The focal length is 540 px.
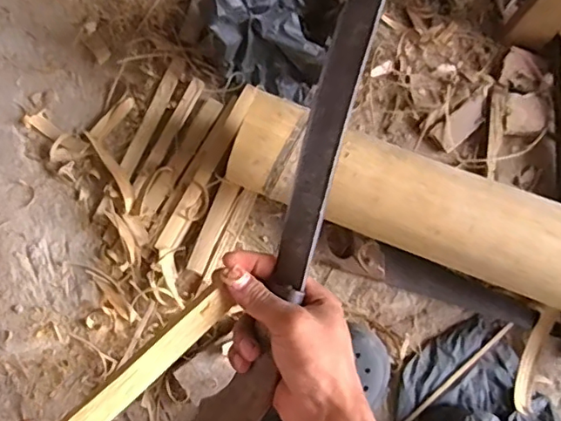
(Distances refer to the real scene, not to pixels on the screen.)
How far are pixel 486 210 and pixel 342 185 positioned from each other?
16.2 centimetres

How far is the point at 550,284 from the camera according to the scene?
0.674 metres

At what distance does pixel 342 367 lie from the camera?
1.160ft

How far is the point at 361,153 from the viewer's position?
676 mm

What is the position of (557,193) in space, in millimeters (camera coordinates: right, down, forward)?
(370, -14, 817)

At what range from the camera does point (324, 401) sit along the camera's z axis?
1.136ft

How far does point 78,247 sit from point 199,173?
0.659 ft

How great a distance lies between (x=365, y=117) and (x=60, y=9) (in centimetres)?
49.9

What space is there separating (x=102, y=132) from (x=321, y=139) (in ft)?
1.616

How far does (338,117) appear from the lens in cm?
38.8

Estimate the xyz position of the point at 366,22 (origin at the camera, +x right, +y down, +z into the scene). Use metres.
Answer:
(0.052, -0.120, 0.386)

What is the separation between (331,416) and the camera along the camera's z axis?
0.344 meters

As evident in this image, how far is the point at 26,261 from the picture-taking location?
72.2 cm

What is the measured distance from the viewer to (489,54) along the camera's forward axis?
891 millimetres

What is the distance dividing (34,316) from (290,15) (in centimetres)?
51.4

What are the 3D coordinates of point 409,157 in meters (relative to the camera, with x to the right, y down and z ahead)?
(0.145, -0.057, 0.681)

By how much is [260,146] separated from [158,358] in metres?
0.351

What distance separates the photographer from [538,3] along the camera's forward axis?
0.816m
